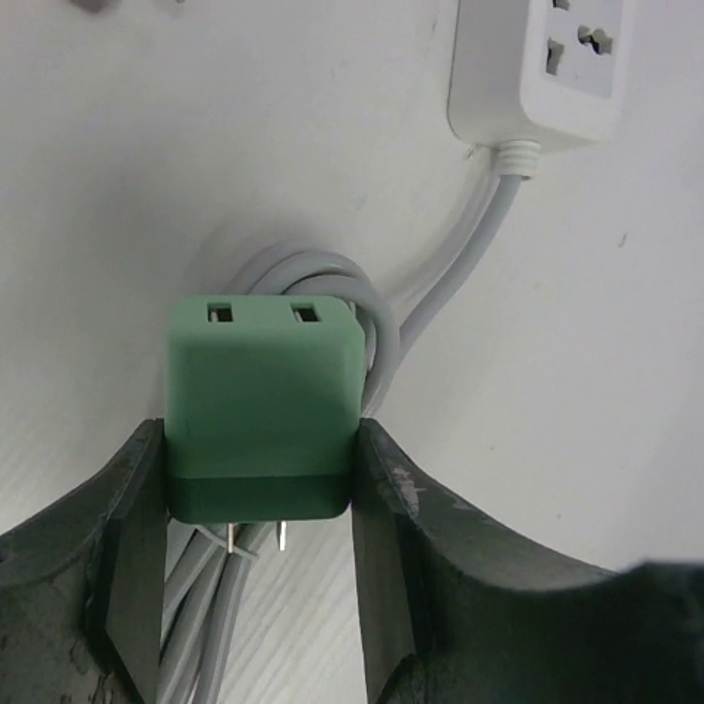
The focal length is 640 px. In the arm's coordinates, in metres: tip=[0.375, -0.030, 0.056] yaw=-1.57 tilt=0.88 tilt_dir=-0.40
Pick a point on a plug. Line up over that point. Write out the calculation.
Plug: pixel (540, 52)
Where the gripper would land: (264, 433)
Offset right in the picture ≈ 0.100 m
Offset up in the picture ≈ 0.107 m
Picture right, in the arm's axes = (cos(yaw), sin(yaw)) = (cos(-1.57), sin(-1.57)) = (0.001, -1.000)
Picture up, in the arm's axes = (-sin(yaw), cos(yaw)) = (1.000, 0.001)
Move = offset right · picture right + offset up · picture up = 0.100 · (0.001, -1.000) + 0.107 · (1.000, 0.001) = (0.107, -0.100) m
Goal = tip + move = (0.375, -0.030) + (0.107, -0.100) = (0.482, -0.130) m
Distance to move = √(0.107² + (-0.100)²) = 0.146 m
Lined up before the move (within 0.02 m)? 0.146 ≥ 0.02, so no
